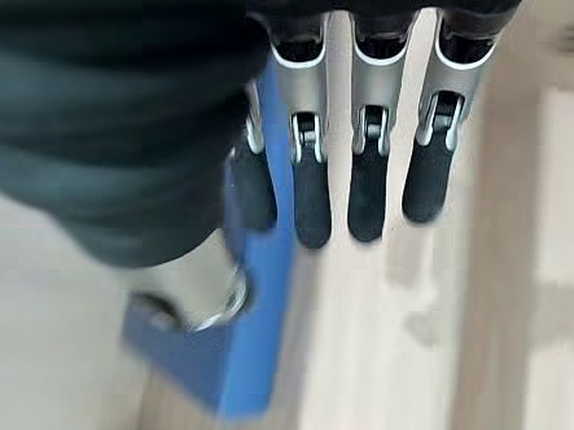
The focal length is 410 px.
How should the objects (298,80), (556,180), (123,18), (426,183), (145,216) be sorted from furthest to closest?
(556,180)
(426,183)
(298,80)
(145,216)
(123,18)

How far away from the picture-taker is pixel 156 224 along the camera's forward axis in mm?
71

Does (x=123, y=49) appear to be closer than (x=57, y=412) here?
Yes

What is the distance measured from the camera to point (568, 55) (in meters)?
0.492

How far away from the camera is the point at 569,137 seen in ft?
1.743

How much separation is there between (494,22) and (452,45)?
0.012m

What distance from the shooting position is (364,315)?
26.4 centimetres

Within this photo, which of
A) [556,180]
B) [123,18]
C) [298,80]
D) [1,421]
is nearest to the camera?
[123,18]

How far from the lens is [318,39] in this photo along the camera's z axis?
0.349 ft

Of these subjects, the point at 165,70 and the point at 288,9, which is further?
the point at 288,9

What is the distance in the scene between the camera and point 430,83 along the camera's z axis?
4.69 inches

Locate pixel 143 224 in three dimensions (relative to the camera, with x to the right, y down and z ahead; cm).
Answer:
(-2.4, 0.2, 6.8)

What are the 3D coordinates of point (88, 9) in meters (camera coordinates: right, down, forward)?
(-0.019, -0.020, 0.041)

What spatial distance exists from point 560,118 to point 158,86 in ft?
2.072

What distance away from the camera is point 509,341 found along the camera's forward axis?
1.748 ft

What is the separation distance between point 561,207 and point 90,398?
1.932ft

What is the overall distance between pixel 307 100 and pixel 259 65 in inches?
2.21

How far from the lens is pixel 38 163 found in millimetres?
51

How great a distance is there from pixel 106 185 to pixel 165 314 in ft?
0.229

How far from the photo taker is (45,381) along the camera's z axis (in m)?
0.372

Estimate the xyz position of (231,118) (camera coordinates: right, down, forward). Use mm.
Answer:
(-9, -15, 65)

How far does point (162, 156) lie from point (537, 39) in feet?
1.803

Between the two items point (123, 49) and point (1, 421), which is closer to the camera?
point (123, 49)
